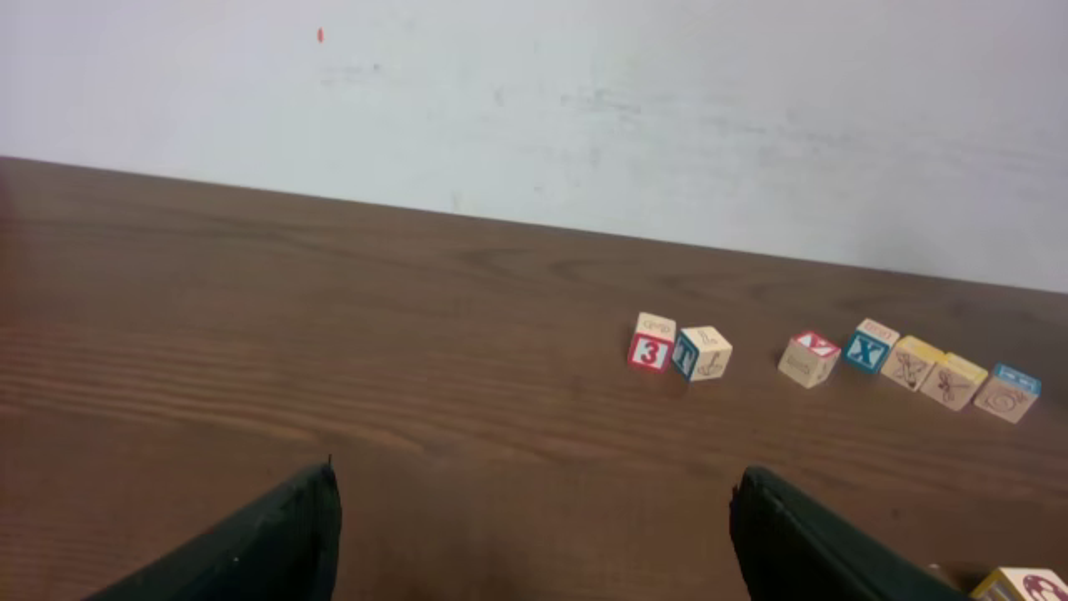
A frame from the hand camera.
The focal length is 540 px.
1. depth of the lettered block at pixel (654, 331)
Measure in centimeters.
40.5 cm.
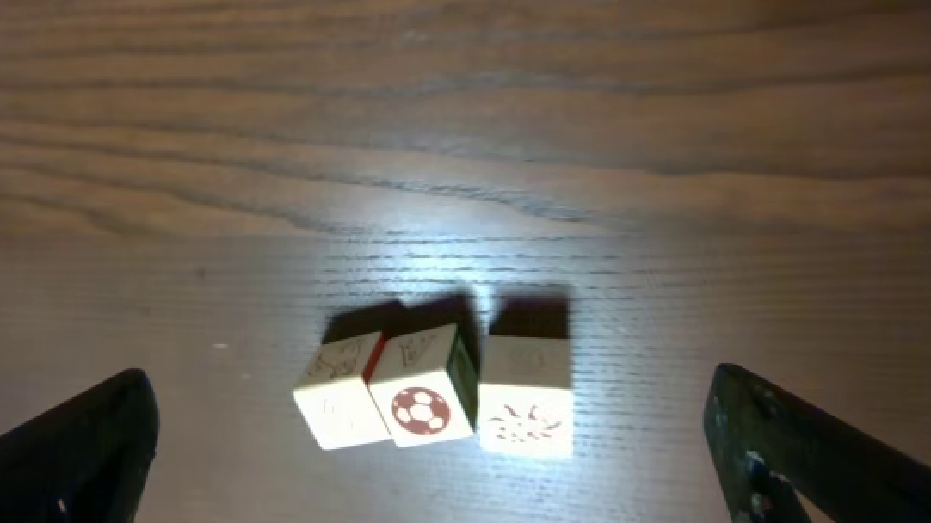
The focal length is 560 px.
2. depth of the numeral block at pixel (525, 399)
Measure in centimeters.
18.5 cm.
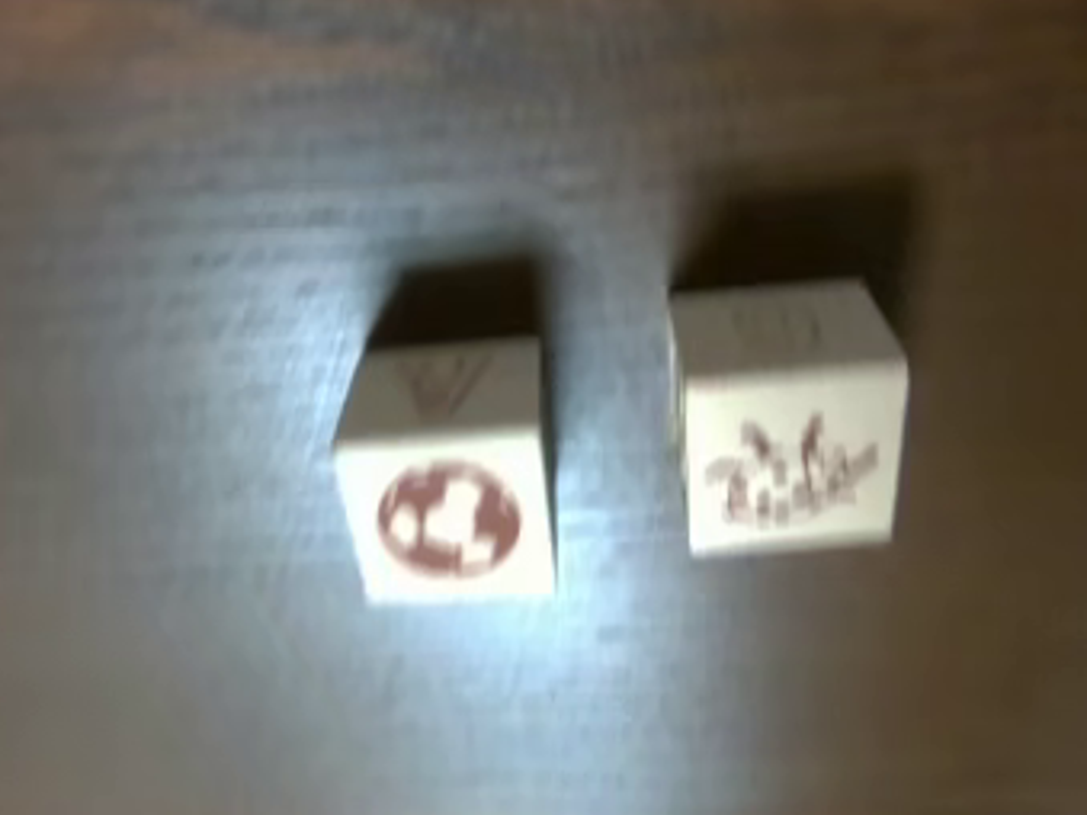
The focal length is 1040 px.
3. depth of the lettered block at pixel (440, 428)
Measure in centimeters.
15.0 cm.
